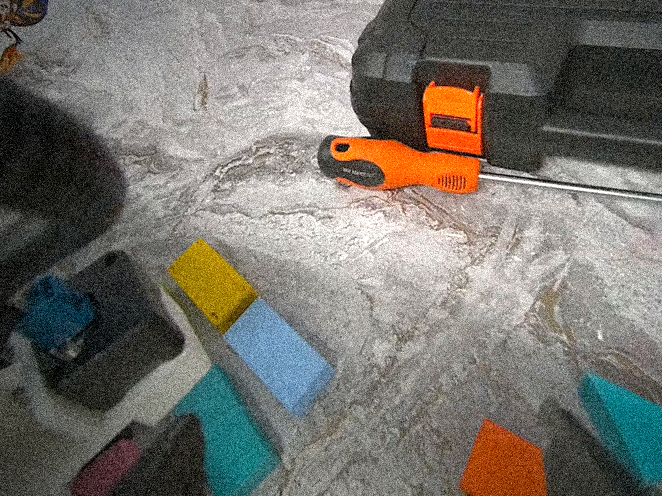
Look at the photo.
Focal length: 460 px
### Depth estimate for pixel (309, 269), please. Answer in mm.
About 301 millimeters.

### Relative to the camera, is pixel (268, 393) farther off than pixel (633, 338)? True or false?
True.

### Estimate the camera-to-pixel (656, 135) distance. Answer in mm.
About 220 millimeters.

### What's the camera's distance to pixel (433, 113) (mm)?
About 267 millimeters.

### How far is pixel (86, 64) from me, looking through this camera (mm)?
About 510 millimeters.

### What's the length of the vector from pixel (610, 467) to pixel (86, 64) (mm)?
About 579 millimeters.

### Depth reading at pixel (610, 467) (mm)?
About 83 millimeters.

